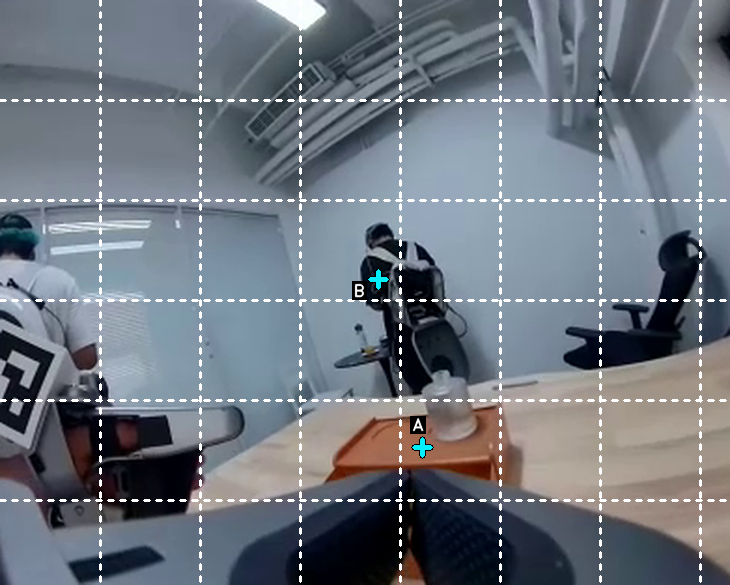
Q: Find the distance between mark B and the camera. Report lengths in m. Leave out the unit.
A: 1.72
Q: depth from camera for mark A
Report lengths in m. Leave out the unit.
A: 0.35
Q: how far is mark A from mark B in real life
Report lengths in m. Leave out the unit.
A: 1.40
